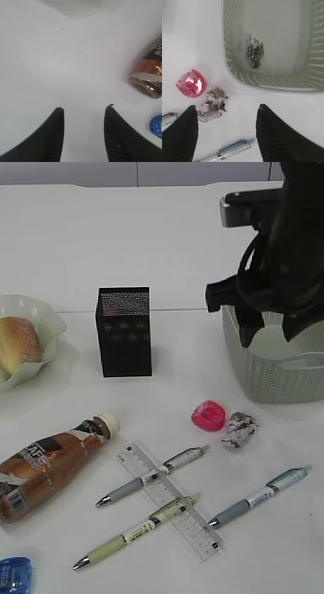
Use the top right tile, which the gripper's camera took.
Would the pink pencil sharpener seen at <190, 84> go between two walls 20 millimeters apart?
No
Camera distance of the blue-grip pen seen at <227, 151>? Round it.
26 centimeters
